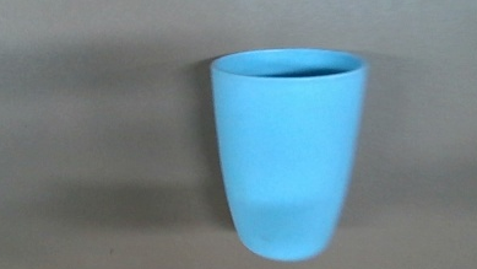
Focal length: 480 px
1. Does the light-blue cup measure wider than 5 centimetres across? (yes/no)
yes
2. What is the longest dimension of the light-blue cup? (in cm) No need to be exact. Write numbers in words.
twelve centimetres
